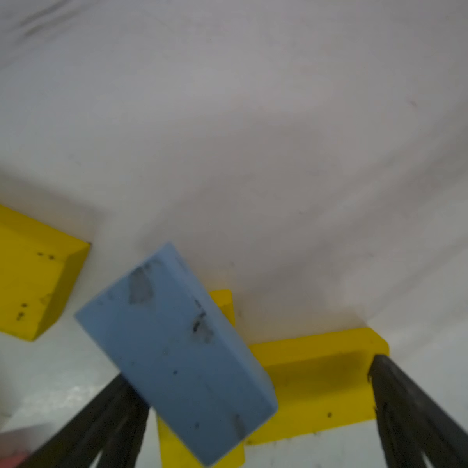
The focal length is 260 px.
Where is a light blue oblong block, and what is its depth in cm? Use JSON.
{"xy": [155, 320], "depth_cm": 6.8}
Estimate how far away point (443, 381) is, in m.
0.128
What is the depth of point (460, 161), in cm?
11.7
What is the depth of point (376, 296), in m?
0.117
